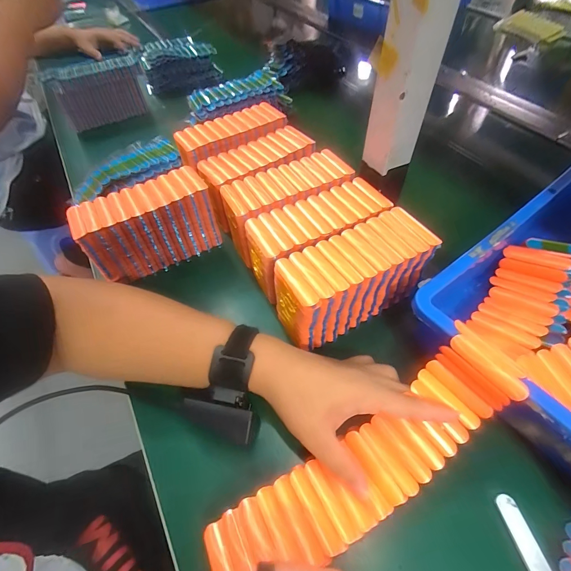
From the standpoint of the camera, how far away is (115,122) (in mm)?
702

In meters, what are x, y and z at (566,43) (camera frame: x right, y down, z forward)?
(0.886, -0.764, 1.024)

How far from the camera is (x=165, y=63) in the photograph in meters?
0.757

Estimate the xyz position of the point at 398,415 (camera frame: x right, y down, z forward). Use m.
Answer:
(0.095, 0.109, 0.272)

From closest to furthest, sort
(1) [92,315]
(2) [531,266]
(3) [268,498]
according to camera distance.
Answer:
(3) [268,498], (1) [92,315], (2) [531,266]

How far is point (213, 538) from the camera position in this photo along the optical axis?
0.253 metres

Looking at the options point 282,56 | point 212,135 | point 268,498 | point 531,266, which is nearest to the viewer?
point 268,498

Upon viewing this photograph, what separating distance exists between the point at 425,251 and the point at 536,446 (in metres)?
0.196

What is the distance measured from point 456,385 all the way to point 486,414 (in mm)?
32

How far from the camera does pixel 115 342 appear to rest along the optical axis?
1.047 feet

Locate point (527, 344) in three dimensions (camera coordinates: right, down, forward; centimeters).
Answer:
(23.5, 5.8, 31.6)

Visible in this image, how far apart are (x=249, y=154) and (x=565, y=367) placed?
0.427 m

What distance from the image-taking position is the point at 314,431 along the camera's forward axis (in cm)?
26.6

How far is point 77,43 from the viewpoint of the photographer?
90.2 centimetres

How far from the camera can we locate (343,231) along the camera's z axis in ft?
1.106

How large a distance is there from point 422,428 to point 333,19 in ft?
3.975

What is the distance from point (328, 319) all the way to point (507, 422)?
0.186m

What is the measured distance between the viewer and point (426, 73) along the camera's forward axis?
305 mm

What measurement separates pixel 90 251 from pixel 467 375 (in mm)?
404

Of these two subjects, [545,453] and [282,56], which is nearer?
[545,453]

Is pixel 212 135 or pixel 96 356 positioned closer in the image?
pixel 96 356

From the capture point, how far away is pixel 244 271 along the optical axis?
1.621 ft

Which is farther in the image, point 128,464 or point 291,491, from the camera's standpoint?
point 128,464
